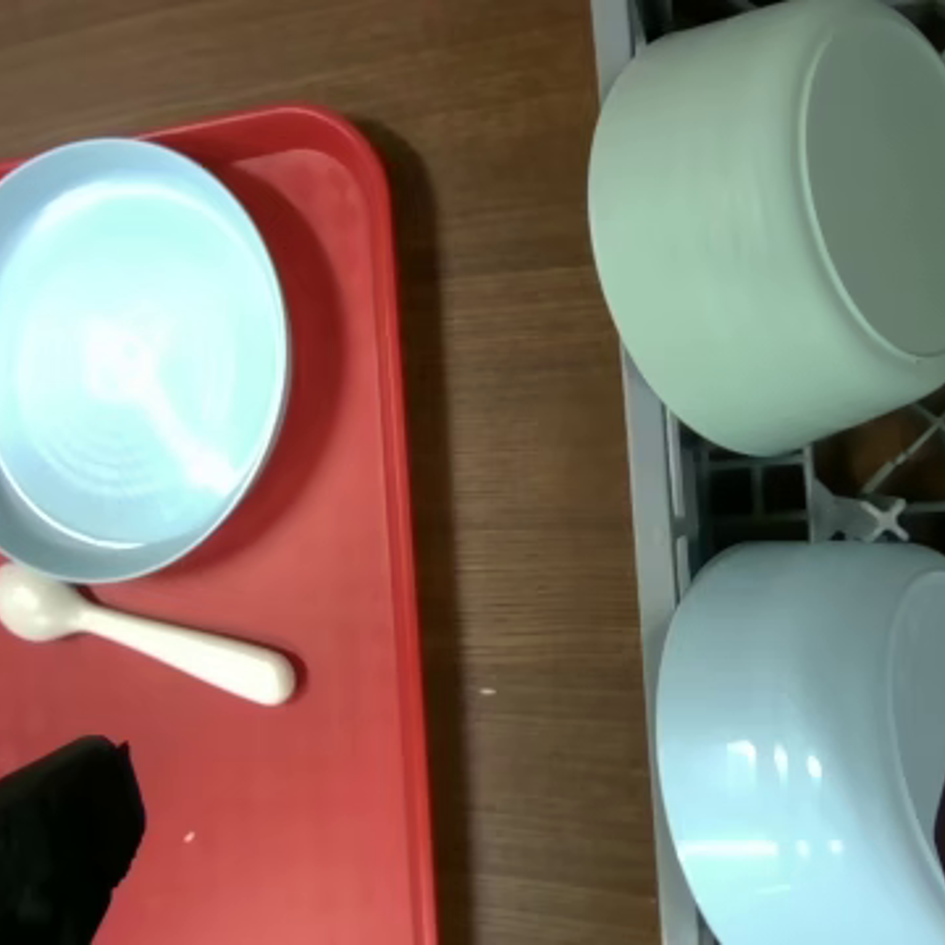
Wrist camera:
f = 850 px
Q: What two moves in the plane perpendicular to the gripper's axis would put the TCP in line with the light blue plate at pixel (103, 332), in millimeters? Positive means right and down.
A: -188, 28
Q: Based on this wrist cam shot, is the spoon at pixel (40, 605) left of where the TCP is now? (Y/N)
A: Y
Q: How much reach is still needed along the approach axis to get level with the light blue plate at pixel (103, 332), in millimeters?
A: 289
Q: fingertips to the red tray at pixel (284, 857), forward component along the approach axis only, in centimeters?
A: 17.8
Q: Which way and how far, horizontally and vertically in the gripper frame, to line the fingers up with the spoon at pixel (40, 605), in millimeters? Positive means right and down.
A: -214, 135
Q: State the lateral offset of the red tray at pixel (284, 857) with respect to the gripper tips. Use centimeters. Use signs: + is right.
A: -10.2
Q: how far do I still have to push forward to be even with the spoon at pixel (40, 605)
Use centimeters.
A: 23.7
